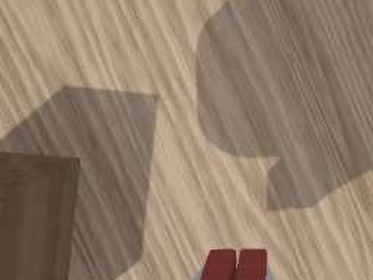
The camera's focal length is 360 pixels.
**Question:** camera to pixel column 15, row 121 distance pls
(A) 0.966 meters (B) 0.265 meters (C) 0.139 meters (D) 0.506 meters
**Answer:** C

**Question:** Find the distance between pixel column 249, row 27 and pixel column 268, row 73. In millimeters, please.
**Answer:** 18 millimeters

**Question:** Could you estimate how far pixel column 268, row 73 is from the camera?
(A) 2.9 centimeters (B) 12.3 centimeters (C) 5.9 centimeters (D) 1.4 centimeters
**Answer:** B

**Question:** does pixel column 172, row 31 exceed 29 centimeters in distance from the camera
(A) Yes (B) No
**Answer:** B

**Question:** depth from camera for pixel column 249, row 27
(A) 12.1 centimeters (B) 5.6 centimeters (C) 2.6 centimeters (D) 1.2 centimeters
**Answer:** A

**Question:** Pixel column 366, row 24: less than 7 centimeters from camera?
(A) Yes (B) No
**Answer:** B

